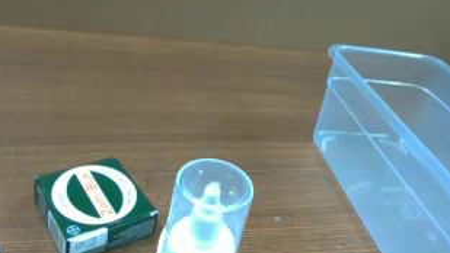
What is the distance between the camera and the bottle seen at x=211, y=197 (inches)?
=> 6.9 in
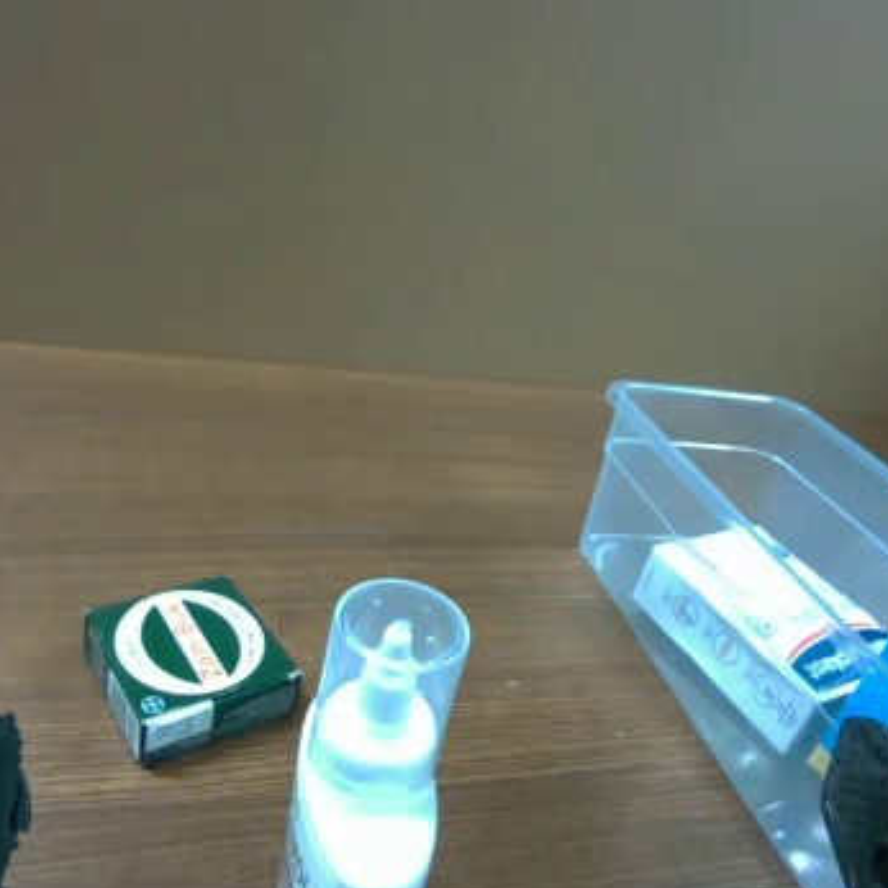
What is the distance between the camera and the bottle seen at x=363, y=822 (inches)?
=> 7.1 in
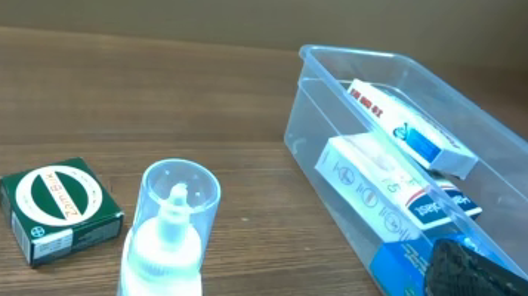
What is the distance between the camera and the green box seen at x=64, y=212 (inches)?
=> 12.2 in
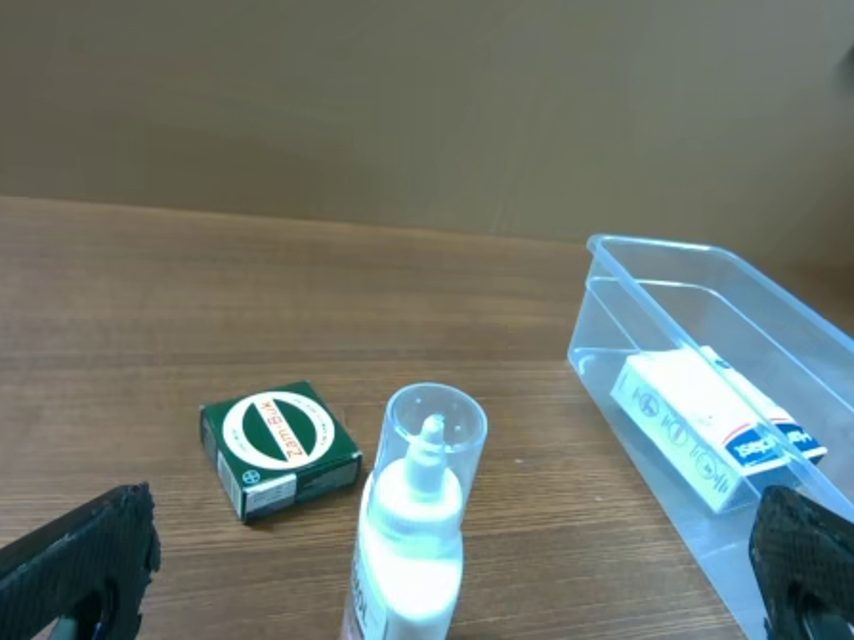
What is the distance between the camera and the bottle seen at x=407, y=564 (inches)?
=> 7.1 in
